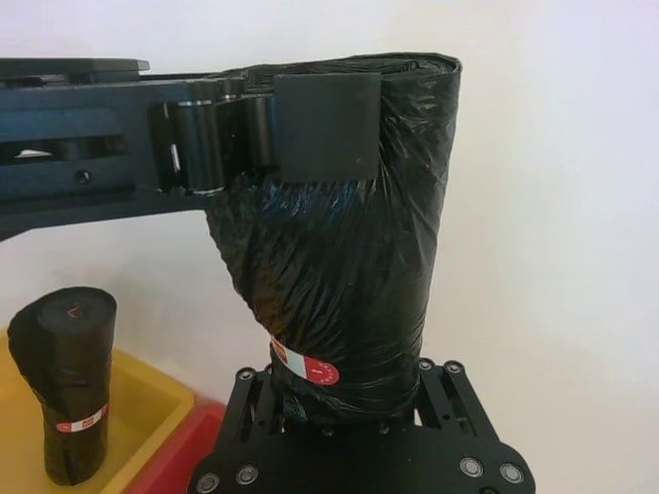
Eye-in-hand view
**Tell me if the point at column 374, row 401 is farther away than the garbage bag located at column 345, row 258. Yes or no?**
yes

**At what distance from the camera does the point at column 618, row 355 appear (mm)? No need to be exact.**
233 mm

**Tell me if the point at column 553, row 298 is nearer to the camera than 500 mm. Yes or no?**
yes

